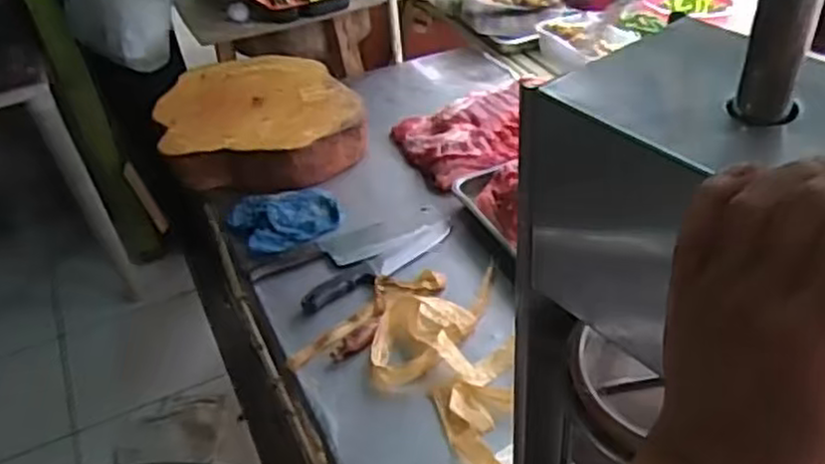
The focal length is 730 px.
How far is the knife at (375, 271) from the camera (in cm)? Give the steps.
Opposite edges: (301, 311), (451, 228)
Real size across the view ≈ 28.2 cm
Size in pixels = √((451 - 301)² + (311 - 228)²) = 171 px
Depth = focal length × real size / size in pixels = 730 × 28.2 / 171 = 120.4 cm
